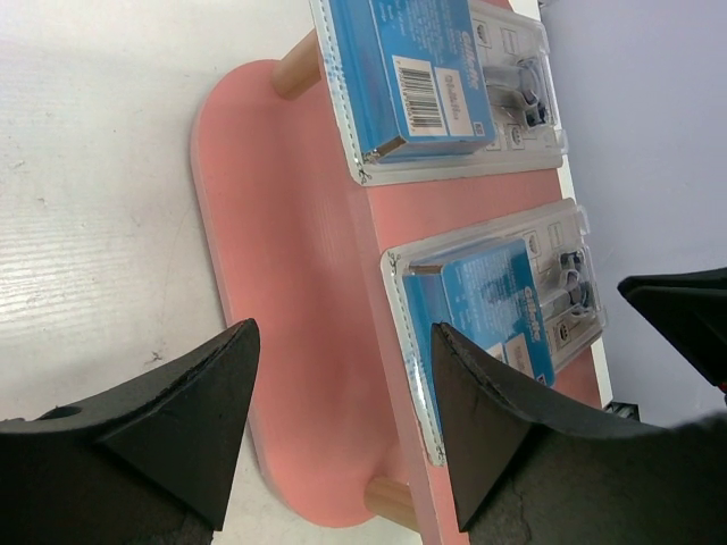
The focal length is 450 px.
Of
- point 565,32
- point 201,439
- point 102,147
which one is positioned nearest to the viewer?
point 201,439

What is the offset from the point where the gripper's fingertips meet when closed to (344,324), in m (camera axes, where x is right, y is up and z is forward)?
(-0.009, -0.023, 0.237)

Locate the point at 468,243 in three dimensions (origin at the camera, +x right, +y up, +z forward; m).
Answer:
(0.057, 0.018, 0.236)

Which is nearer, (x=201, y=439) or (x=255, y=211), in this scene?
(x=201, y=439)

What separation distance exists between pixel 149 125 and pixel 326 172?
142 millimetres

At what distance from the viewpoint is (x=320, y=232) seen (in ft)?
1.245

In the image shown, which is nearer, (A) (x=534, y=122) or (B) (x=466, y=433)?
(B) (x=466, y=433)

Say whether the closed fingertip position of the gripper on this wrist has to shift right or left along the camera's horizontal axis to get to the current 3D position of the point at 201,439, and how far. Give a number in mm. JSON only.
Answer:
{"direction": "left", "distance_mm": 30}

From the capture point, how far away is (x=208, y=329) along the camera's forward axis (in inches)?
13.35

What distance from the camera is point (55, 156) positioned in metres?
0.286

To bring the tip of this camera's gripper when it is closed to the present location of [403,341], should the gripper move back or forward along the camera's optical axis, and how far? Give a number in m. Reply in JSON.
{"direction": "forward", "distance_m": 0.051}

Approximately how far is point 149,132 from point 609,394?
2.750 feet

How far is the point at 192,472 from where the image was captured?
9.2 cm

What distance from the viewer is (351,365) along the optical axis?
15.22 inches

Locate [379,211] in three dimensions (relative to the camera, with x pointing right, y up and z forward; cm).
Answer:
(0.8, 3.0, 20.2)

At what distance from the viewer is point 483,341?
201 millimetres

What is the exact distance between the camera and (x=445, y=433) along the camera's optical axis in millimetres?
125

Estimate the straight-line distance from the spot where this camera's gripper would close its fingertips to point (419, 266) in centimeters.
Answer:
6.4

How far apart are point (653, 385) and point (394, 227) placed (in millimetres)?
800

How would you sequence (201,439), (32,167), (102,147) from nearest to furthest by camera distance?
(201,439)
(32,167)
(102,147)

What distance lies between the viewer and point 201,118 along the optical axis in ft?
1.058

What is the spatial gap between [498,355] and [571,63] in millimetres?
767

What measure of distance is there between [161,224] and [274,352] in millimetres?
126

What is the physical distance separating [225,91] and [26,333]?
213mm

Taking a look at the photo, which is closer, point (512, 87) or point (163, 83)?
point (512, 87)

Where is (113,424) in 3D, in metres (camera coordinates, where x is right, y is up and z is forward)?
(-0.037, -0.022, 0.066)

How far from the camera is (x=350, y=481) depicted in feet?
1.225
